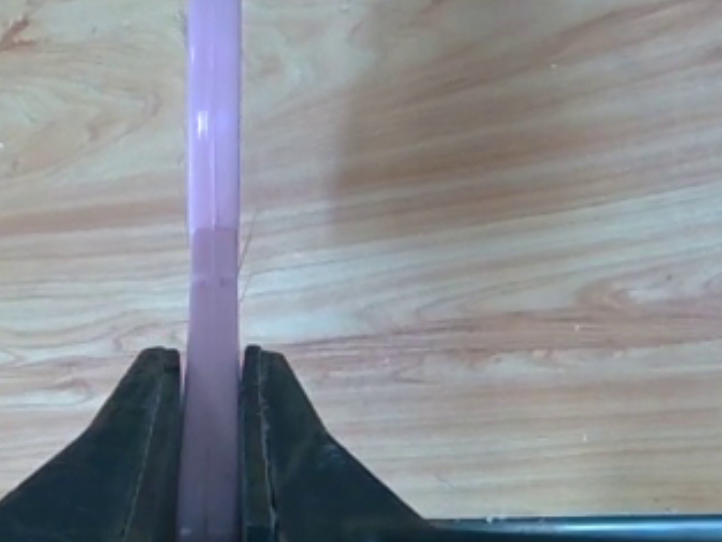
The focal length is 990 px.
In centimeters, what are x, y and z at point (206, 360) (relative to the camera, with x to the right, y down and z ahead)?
(-2.1, 1.2, 13.1)

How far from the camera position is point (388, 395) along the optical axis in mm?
364

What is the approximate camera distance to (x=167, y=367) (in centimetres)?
13.2

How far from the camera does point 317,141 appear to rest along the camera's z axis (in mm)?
359

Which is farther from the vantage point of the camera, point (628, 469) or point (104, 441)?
point (628, 469)

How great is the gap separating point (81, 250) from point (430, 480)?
0.528 ft

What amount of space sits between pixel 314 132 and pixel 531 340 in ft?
0.34

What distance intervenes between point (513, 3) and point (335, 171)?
0.270 feet

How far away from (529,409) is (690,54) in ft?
0.42

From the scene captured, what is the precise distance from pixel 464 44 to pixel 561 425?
134 millimetres

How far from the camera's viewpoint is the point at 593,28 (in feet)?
1.10

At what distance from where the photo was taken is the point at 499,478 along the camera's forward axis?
359 mm

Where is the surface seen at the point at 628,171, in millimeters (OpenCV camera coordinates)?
(85, -32, 338)

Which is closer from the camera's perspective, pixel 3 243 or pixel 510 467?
pixel 510 467

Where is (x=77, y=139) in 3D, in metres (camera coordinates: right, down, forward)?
(-0.113, -0.052, 0.381)

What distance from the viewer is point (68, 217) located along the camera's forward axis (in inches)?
15.19

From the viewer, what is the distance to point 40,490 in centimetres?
8.9

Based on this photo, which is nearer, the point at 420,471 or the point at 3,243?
the point at 420,471

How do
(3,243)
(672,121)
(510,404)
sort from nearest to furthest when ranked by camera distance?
(672,121), (510,404), (3,243)

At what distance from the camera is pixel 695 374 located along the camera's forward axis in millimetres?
340

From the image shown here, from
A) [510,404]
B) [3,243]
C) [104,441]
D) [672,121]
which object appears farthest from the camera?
[3,243]

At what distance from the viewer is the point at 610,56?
33.4 cm

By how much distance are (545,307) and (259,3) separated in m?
0.15
